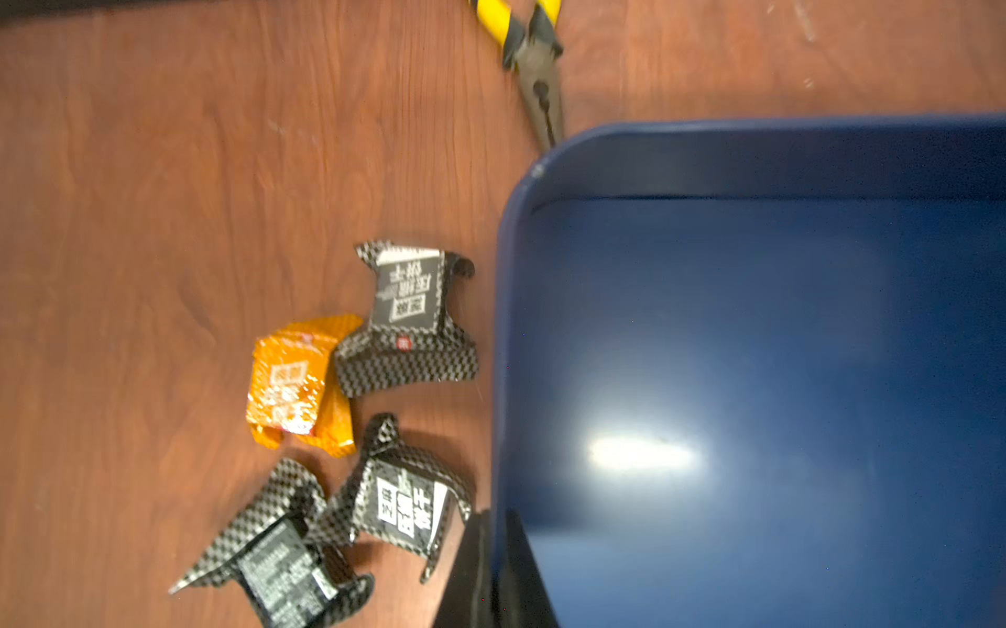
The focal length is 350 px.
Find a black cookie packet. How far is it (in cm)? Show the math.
Position in the image: (410, 345)
Edges: (401, 246), (407, 383)
Size in the image = √((407 − 401)² + (383 − 246)²) = 137 px
Actual size ≈ 6.7 cm
Depth = focal length × actual size / size in the image = 350 × 6.7 / 137 = 17.1 cm
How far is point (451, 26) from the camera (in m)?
0.22
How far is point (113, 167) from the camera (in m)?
0.22
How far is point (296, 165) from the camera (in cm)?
21.2
